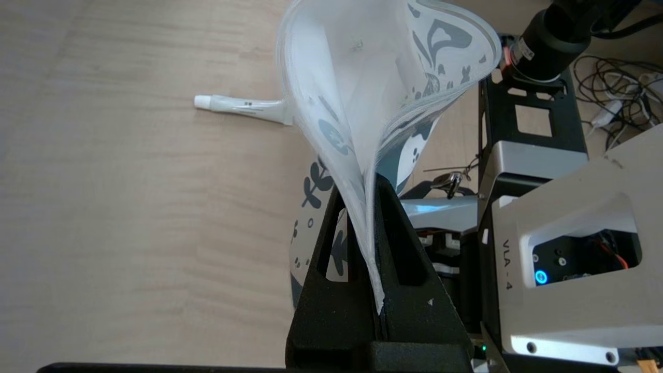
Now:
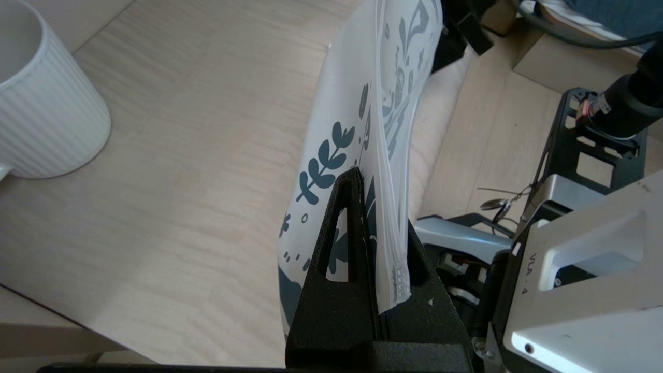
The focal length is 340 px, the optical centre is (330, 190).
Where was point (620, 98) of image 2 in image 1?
[540, 39]
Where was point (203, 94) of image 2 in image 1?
[20, 243]
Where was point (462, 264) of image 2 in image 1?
[427, 237]
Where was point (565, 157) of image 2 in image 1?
[503, 117]
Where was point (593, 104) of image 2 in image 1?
[514, 51]
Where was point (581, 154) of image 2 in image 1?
[516, 108]
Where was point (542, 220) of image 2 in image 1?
[503, 198]
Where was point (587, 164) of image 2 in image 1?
[524, 116]
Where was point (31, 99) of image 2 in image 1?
out of view
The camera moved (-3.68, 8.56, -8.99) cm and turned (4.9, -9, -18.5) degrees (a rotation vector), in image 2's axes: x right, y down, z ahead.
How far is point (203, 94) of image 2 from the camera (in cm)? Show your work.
Match in image 1: (20, 243)
Lens distortion: small
Corrected for the turn = (20, 243) rotated by (-4.9, 9, 18.5) degrees = (100, 182)
Parallax in x = 100 - 203 = -103 px
Pixels from centre = 100 - 330 = -230 px
Depth = (focal length · move right - pixels from centre · move ahead) / parallax = (340 · (-3.68) - (-230) · (-8.99)) / (-103) = (-1251.2 - 2067.7) / (-103) = -3318.9 / (-103) = 32.2 cm
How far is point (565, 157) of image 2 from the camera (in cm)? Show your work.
Match in image 1: (503, 117)
Lens distortion: small
Corrected for the turn = (503, 117) rotated by (-4.9, 9, 18.5) degrees = (586, 213)
Parallax in y = 213 - 157 = 56 px
Pixels from centre = 213 - 190 = 23 px
Depth = (focal length · move down - pixels from centre · move ahead) / parallax = (340 · 8.56 - 23 · (-8.99)) / 56 = (2910.4 - (-206.77)) / 56 = 3117.17 / 56 = 55.7 cm
